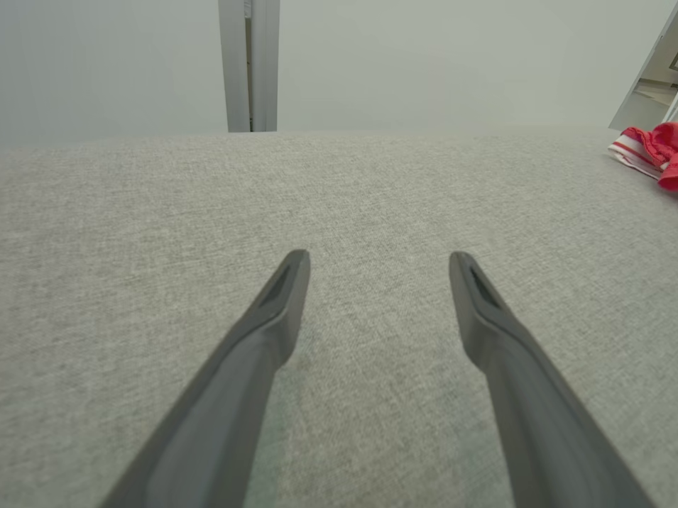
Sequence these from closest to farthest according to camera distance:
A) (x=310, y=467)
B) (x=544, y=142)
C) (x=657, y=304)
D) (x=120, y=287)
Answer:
1. (x=310, y=467)
2. (x=120, y=287)
3. (x=657, y=304)
4. (x=544, y=142)

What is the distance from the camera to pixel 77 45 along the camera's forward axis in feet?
1.367

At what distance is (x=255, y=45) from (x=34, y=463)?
54.0 cm

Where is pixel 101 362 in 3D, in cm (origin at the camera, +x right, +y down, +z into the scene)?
(-6.8, 3.1, 10.4)

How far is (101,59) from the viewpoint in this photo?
1.427ft

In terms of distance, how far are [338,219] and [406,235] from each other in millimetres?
35

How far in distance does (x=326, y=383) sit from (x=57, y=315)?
88 millimetres

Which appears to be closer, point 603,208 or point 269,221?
point 269,221

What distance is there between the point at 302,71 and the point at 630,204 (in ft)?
1.556

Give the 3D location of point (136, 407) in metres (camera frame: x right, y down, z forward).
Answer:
(-0.053, 0.041, 0.096)

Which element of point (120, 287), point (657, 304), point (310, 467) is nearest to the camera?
point (310, 467)

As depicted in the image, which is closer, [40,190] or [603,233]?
[40,190]

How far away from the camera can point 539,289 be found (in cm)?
15.0

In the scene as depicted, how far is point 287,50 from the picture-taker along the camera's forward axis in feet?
1.663

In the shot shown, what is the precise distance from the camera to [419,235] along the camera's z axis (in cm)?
17.1

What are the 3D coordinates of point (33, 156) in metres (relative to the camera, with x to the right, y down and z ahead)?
(-0.176, -0.057, 0.206)

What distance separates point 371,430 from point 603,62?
106.2 cm

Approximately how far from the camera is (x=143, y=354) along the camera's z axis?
108 millimetres

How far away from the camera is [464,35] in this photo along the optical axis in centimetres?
59.4

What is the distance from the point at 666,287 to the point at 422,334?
149 mm

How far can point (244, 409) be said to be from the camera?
0.067 meters

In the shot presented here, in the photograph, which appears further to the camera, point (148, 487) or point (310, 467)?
point (310, 467)

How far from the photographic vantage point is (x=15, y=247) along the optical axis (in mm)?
136
